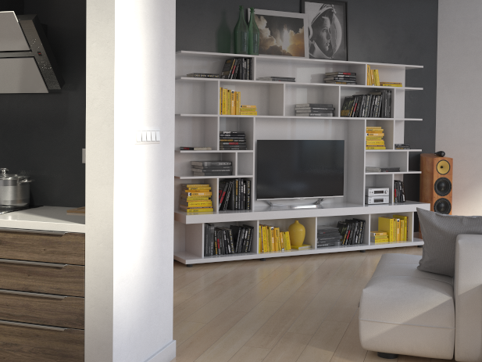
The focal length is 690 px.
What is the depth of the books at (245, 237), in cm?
700.3
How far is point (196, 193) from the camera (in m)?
6.867
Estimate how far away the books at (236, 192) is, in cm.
704.5
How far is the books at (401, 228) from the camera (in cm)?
787.2
